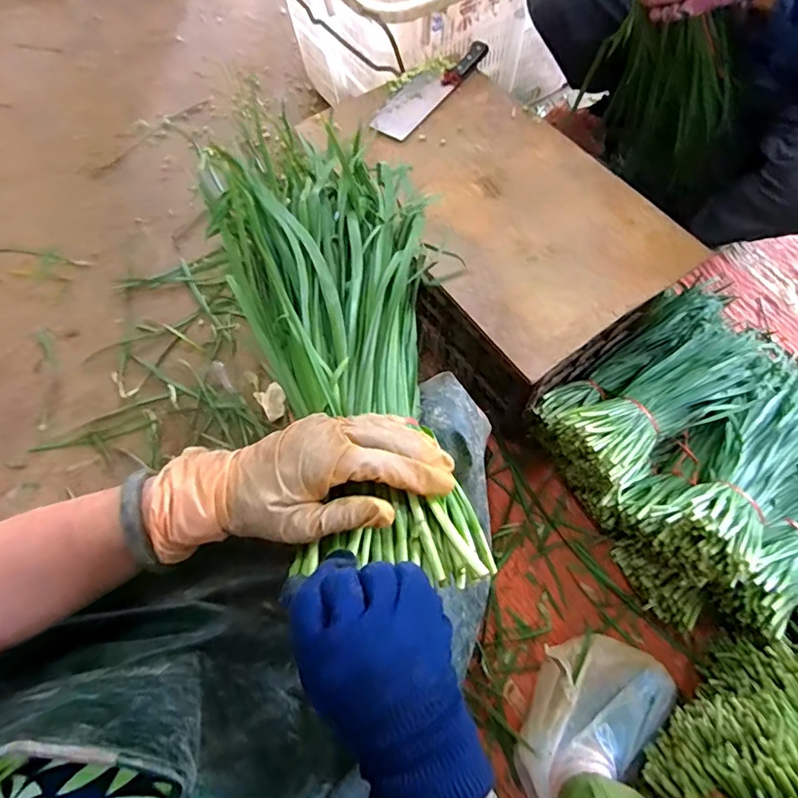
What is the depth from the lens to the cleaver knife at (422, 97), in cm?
84.6
